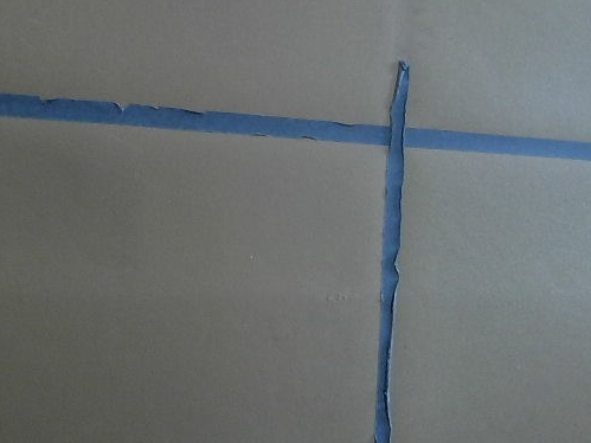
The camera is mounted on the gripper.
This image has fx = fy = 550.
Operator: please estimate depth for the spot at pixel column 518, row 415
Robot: 31.3 centimetres
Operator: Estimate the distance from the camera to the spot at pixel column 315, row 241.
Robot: 27.4 centimetres
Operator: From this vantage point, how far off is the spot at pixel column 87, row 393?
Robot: 24.7 centimetres
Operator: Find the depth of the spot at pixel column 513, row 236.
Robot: 30.6 centimetres
